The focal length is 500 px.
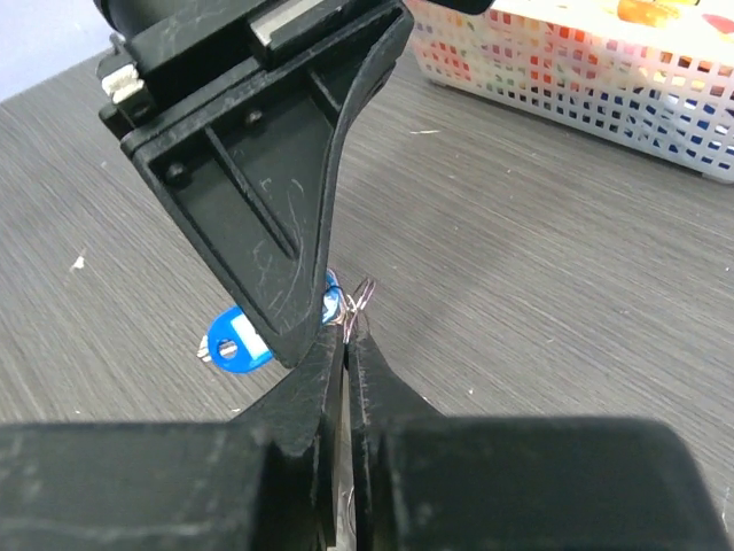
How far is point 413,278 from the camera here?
322 mm

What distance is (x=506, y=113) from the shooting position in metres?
0.419

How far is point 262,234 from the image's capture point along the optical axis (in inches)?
6.34

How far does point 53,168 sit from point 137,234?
150 millimetres

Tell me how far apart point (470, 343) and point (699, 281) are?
0.463 ft

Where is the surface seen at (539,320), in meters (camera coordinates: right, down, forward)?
(0.101, 0.027, 0.292)

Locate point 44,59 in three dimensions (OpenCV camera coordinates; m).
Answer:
(-0.414, -0.278, 0.623)

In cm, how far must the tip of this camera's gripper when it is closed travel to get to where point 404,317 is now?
15.8

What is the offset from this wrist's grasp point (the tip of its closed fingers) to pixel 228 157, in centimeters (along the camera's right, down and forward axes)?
(-3.5, -5.5, 0.0)

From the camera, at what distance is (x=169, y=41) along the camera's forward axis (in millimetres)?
133

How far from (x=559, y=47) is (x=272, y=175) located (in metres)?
0.258

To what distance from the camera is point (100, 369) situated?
30.6cm

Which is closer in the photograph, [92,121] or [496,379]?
[496,379]

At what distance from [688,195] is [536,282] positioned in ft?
0.427

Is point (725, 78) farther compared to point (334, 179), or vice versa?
point (725, 78)

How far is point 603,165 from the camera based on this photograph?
1.199ft

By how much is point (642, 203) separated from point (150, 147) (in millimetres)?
318

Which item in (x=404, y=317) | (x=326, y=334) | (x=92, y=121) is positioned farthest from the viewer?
(x=92, y=121)

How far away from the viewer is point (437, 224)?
1.148 ft

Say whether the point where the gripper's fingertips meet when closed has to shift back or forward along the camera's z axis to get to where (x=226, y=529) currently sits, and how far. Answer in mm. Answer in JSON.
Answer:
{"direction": "back", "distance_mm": 116}

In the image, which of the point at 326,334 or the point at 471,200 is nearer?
the point at 326,334

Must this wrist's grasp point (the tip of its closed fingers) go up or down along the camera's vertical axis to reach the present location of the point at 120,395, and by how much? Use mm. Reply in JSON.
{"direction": "down", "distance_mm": 52}

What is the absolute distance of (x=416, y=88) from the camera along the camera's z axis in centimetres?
45.7

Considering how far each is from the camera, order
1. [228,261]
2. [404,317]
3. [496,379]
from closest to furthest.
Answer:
[228,261], [496,379], [404,317]

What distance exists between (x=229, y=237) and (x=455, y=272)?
0.630 ft

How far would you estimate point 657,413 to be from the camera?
25.0 cm

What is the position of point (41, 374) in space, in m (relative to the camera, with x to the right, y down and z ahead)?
(-0.208, 0.063, 0.309)
